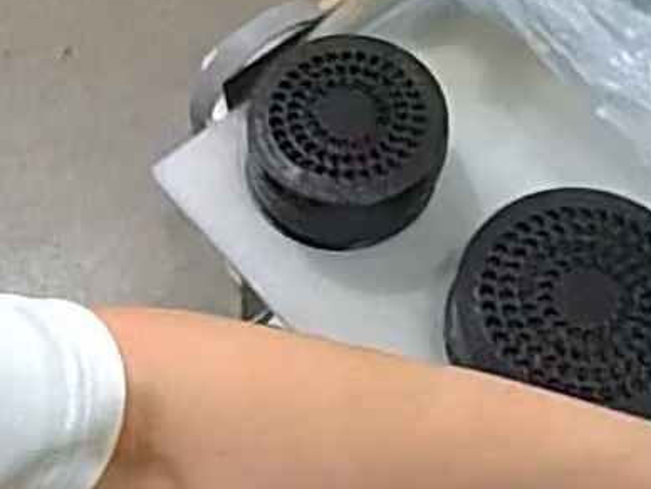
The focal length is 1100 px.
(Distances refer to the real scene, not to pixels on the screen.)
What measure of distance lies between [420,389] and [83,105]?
0.827 metres

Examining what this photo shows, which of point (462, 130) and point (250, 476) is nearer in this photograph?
point (250, 476)

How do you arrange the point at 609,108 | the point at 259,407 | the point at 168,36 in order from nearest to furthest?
the point at 259,407 → the point at 609,108 → the point at 168,36

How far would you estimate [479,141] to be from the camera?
2.054 ft

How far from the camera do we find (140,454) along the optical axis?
0.312 metres

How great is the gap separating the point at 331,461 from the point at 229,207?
300mm

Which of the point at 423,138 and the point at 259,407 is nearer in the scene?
the point at 259,407

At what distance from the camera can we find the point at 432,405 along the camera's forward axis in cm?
34.7

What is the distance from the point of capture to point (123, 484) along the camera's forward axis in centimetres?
31.1

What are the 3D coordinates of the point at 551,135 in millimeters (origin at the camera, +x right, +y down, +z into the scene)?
(128, -62, 621)

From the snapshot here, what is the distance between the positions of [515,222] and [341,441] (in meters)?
0.228

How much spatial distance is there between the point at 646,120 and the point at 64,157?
70.2 centimetres

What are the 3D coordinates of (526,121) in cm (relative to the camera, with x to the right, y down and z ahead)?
(11.5, -7.0, 62.7)

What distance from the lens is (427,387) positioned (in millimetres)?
351

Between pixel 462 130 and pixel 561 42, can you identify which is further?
pixel 462 130

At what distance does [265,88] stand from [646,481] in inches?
11.25

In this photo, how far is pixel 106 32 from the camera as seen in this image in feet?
3.752

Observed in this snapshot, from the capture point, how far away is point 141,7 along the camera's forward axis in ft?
3.788

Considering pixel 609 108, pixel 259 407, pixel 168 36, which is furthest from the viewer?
pixel 168 36

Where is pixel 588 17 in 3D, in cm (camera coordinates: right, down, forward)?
(12.9, -11.1, 54.0)

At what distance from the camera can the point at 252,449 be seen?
324mm

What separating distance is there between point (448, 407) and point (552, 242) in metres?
0.200

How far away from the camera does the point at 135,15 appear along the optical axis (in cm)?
114.9
